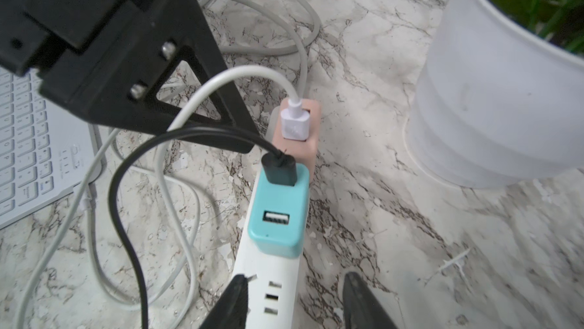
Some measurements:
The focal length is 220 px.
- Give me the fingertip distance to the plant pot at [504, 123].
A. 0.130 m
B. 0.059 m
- A
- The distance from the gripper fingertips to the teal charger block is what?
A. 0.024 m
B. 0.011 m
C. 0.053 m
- A
